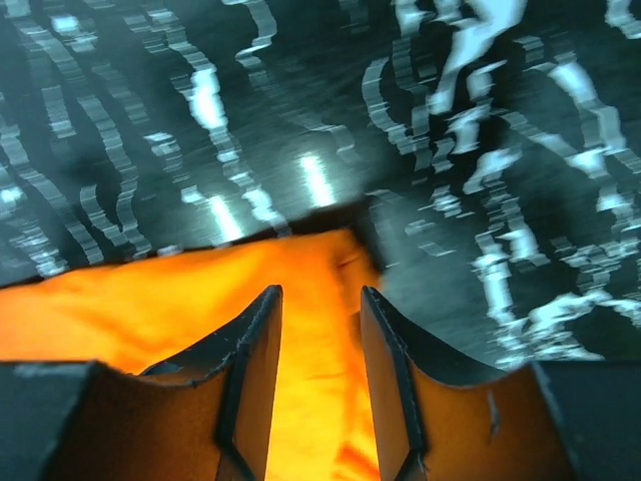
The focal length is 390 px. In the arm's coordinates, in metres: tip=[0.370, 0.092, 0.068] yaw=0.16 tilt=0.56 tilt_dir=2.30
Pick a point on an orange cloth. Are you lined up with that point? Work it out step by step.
Orange cloth: pixel (125, 316)
Where the gripper would land: (341, 264)
Gap right in the picture ≈ -0.157 m
Gap up in the picture ≈ -0.070 m
Picture right, in the arm's axes = (cos(yaw), sin(yaw)) = (cos(0.16), sin(0.16)) = (0.987, 0.159)
Picture up, in the arm's axes = (-sin(yaw), cos(yaw)) = (-0.159, 0.987)
Move = gap right × picture right + gap up × picture up = -0.157 × (0.987, 0.159) + (-0.070) × (-0.159, 0.987) = (-0.144, -0.094) m
Target = tip + move = (0.370, 0.092) + (-0.144, -0.094) = (0.226, -0.002) m
Distance to move = √((-0.144)² + (-0.094)²) = 0.172 m
Lined up (within 0.02 m)? 0.172 ≥ 0.02, so no
